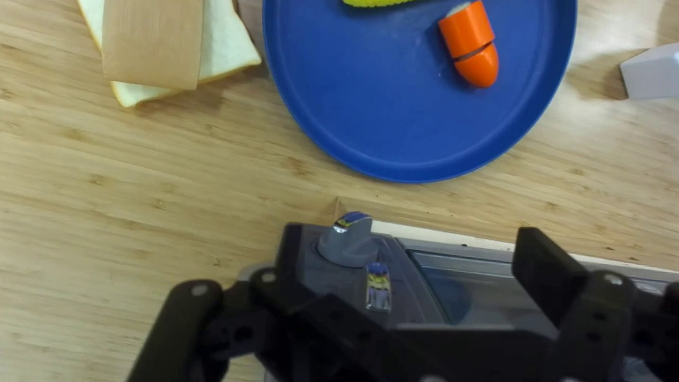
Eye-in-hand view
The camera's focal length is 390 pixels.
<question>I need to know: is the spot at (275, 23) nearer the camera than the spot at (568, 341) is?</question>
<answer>No.</answer>
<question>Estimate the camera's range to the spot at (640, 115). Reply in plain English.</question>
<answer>I'd estimate 35.1 cm.</answer>
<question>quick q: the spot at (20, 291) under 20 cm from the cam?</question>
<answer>No.</answer>
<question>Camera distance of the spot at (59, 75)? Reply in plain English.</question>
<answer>Somewhere near 28.8 cm.</answer>
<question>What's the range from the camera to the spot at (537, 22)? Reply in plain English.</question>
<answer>32.0 cm.</answer>
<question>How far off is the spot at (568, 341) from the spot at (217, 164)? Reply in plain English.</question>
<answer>About 28.1 cm.</answer>
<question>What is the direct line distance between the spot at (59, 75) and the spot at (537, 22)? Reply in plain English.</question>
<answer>They're about 37.5 cm apart.</answer>
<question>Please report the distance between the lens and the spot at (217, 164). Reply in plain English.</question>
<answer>Estimated at 31.6 cm.</answer>
